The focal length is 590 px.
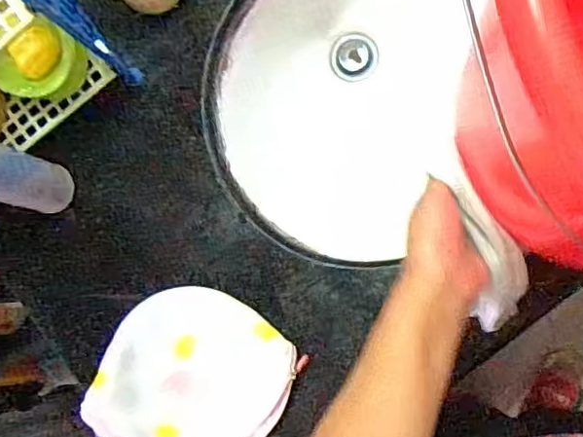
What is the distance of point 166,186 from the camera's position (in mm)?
659

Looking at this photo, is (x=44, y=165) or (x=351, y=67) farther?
(x=351, y=67)

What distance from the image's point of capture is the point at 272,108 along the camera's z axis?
78.4 cm

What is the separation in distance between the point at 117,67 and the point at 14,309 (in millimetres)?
412

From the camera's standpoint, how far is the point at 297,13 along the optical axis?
2.482 ft

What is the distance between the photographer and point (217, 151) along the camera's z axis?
2.162ft

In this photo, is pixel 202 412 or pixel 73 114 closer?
pixel 202 412

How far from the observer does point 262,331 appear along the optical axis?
23.24 inches

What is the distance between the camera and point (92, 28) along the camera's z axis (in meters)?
0.639

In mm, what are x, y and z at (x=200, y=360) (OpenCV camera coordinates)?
(-91, 148, 610)

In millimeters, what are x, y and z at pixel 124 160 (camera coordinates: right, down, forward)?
(-172, -57, 666)

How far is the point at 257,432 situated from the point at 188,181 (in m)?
0.271

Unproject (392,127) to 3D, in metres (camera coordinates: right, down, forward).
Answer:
(0.142, -0.122, 0.823)

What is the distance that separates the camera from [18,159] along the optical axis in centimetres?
60.9

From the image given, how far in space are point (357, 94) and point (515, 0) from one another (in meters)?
0.620

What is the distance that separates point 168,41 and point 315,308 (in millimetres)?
318

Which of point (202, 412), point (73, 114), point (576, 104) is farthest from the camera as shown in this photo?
point (73, 114)

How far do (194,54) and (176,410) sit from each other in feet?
1.218

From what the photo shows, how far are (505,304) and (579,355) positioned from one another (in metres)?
0.920

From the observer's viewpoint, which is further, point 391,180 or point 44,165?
point 391,180

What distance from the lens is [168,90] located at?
26.06 inches

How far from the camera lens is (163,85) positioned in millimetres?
663

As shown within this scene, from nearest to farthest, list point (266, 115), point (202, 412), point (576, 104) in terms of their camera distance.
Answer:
point (576, 104) < point (202, 412) < point (266, 115)
